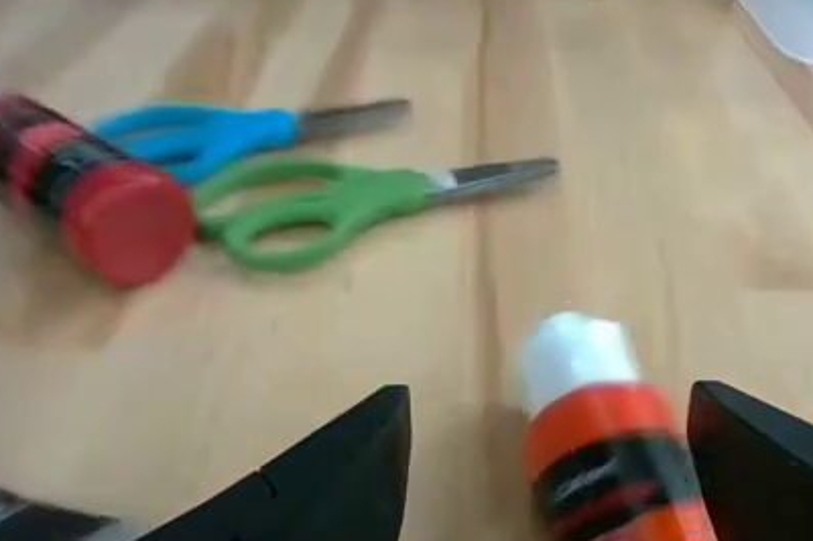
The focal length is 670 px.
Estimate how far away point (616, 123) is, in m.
0.279
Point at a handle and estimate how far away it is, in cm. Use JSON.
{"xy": [368, 196], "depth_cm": 21.7}
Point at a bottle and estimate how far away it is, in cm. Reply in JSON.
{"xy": [110, 202], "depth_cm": 17.2}
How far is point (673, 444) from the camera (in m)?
0.121
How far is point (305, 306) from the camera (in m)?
0.188
